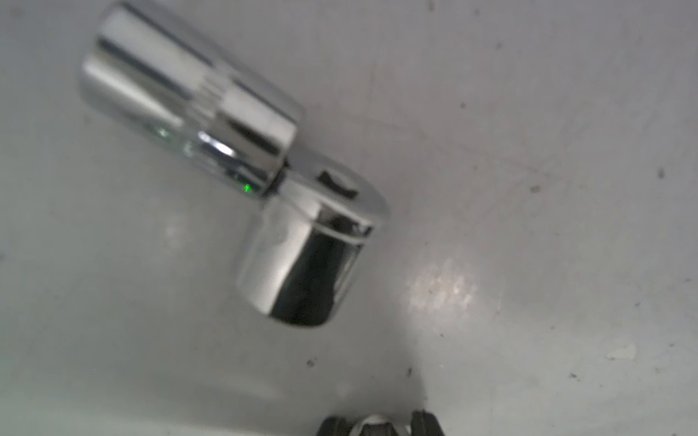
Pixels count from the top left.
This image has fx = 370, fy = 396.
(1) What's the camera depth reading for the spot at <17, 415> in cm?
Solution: 8.3 cm
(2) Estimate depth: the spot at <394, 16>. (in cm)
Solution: 5.5 cm
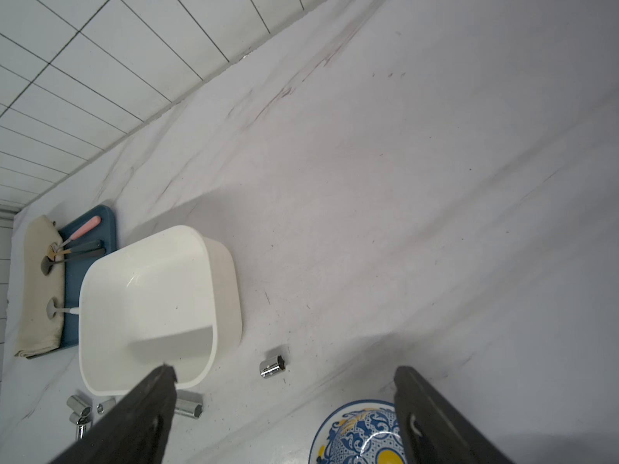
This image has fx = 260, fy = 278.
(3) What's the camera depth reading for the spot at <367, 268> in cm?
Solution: 27.0 cm
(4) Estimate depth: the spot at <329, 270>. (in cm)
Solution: 28.4 cm
